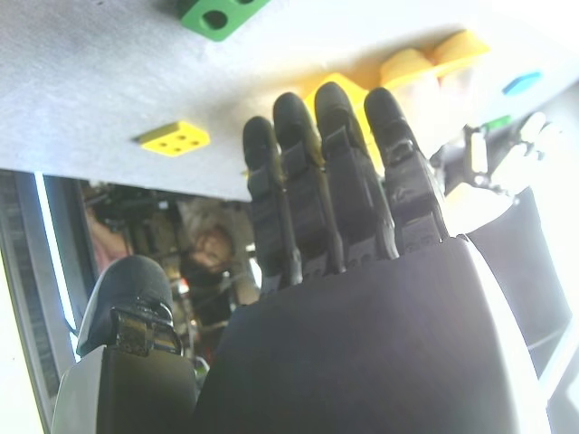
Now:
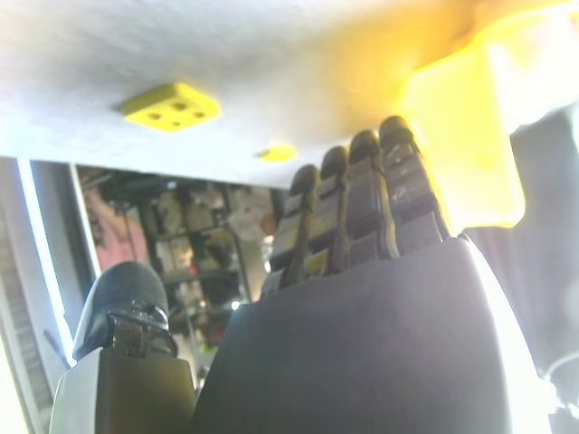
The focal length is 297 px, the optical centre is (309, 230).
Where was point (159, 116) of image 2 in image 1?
[166, 144]
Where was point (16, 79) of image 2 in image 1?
[72, 121]
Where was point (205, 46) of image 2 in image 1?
[200, 99]
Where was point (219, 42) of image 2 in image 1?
[210, 96]
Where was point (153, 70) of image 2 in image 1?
[164, 114]
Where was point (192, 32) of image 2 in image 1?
[192, 92]
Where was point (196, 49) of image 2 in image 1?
[194, 101]
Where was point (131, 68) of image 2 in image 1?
[149, 113]
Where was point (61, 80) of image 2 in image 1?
[101, 121]
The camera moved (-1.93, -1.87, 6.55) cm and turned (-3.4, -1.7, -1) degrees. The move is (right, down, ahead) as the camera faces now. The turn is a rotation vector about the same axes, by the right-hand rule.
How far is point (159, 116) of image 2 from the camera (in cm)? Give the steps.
In image 1: (166, 144)
Lens distortion: small
Corrected for the turn = (166, 144) rotated by (3.4, 1.7, 1) degrees = (176, 123)
Parallax in x = 176 − 159 = 17 px
Pixels from centre = 176 − 309 = -133 px
Depth = (focal length × move right − pixels from centre × move ahead) / parallax = (297 × (-1.93) − (-133) × 6.55) / 17 = (-573.21 − (-871.15)) / 17 = 297.94 / 17 = 17.5 cm
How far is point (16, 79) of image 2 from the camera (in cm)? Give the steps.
In image 1: (72, 121)
Lens distortion: too large to triangulate
Depth ≈ 12.5 cm
